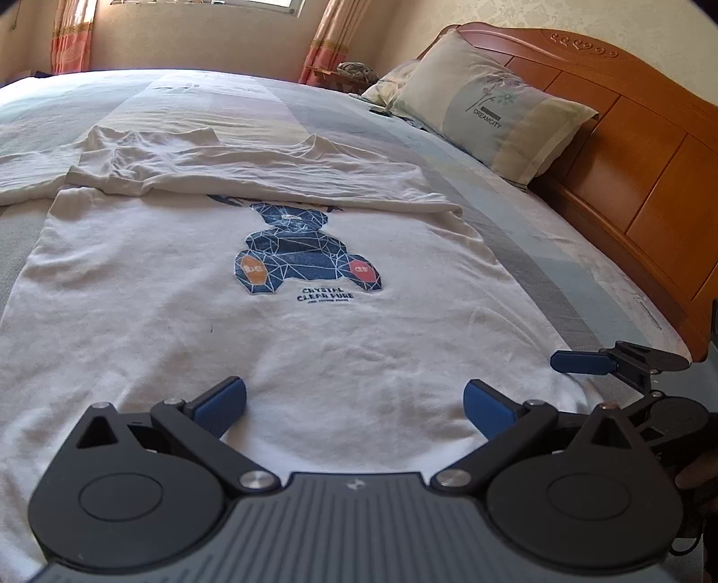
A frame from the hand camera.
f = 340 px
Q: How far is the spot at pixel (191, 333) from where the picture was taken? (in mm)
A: Around 155 millimetres.
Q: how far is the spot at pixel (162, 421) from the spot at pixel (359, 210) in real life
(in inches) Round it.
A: Around 11 inches.
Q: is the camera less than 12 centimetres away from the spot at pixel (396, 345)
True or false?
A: False.
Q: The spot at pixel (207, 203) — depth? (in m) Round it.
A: Around 0.25 metres.
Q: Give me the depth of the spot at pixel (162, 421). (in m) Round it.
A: Around 0.08 metres.
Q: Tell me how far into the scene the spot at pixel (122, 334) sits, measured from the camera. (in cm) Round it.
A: Around 14 centimetres.
